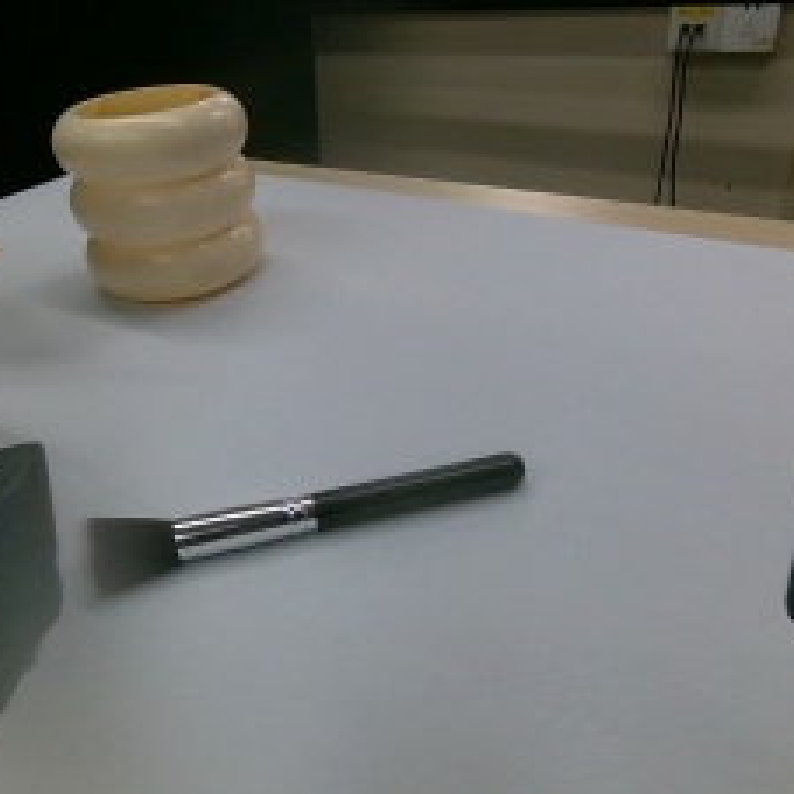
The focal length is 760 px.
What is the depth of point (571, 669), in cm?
19.7
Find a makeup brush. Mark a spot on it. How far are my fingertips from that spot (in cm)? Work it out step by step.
Where the fingertips would meet: pixel (412, 463), depth ≈ 11.2 cm
Makeup brush: pixel (145, 547), depth ≈ 24.6 cm
Ahead = object depth - fingertip depth = 24.6 - 11.2 = 13.4 cm
Right of the fingertips ≈ -7.6 cm
Down from the fingertips ≈ 3.5 cm
Distance = √(ahead² + right² + down²) = √(13.4² + (-7.6)² + 3.5²) = 15.8 cm
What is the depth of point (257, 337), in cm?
37.5
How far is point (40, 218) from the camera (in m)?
0.578
